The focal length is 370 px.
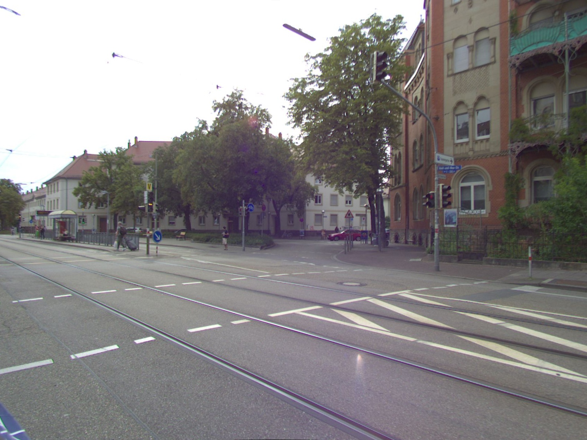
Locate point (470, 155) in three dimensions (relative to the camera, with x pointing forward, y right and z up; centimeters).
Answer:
(2060, 970, 345)

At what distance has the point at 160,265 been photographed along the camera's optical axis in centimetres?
1449

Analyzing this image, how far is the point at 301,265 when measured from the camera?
15.8 m

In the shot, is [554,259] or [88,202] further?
[88,202]

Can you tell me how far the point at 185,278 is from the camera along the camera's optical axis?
10.5 m

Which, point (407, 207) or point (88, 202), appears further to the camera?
point (88, 202)

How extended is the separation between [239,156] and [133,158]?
4465cm

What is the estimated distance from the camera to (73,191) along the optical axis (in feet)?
212

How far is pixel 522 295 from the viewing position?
28.1ft

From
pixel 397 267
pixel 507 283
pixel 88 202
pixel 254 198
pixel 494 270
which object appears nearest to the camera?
pixel 507 283

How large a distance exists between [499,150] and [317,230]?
37416 millimetres

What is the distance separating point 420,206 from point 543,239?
1470cm

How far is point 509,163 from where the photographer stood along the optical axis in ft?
57.7

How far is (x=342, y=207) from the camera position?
190 ft

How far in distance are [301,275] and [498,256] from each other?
321 inches

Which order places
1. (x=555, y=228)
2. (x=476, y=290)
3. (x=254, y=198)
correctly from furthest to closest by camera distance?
1. (x=254, y=198)
2. (x=555, y=228)
3. (x=476, y=290)

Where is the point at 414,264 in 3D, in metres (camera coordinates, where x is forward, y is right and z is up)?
(15.59, 5.06, -1.81)

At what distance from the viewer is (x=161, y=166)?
45.3 meters

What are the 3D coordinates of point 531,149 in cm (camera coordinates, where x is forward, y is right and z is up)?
(1873, 1179, 340)

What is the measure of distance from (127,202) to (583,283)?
51775 millimetres

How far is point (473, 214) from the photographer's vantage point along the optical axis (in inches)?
738

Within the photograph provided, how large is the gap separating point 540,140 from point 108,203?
198 ft

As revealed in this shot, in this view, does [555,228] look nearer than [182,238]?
Yes
